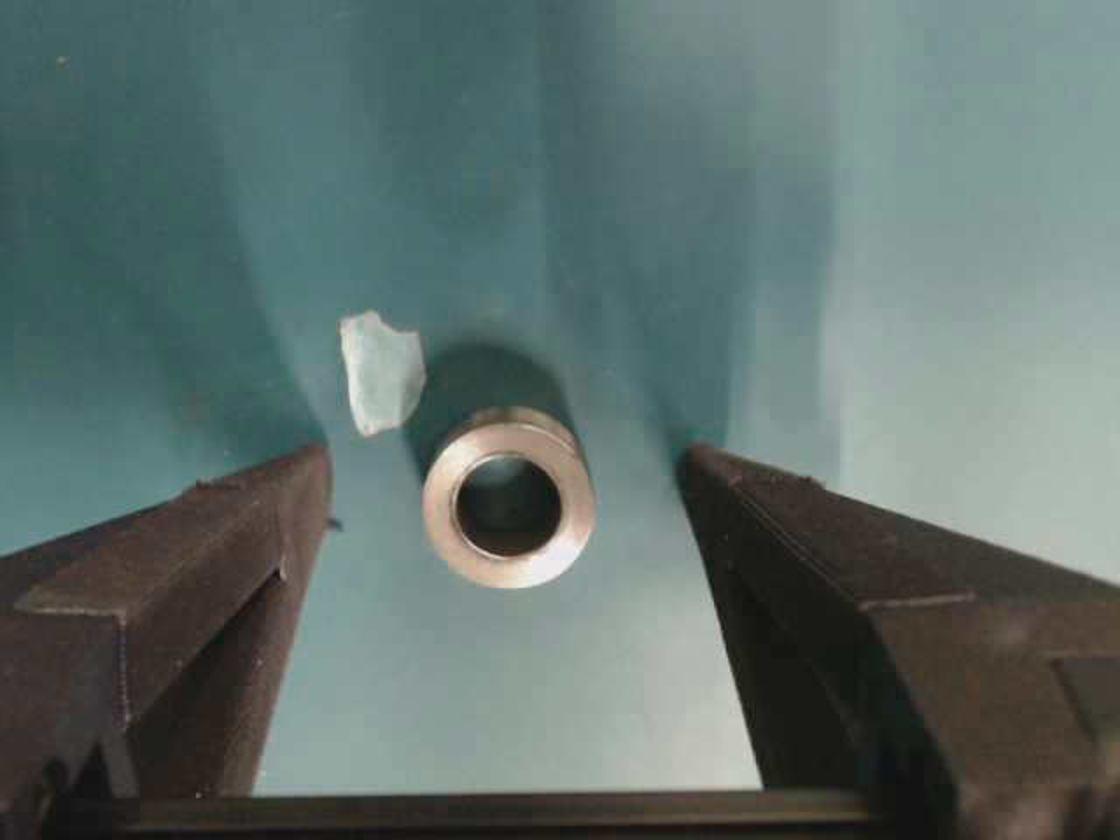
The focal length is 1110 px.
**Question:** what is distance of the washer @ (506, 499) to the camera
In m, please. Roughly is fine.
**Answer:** 0.17 meters

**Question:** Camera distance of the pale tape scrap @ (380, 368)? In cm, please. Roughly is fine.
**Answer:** 17 centimeters

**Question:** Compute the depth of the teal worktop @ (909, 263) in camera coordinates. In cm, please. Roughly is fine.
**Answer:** 17 centimeters

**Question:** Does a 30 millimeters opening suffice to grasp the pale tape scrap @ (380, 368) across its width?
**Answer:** Yes

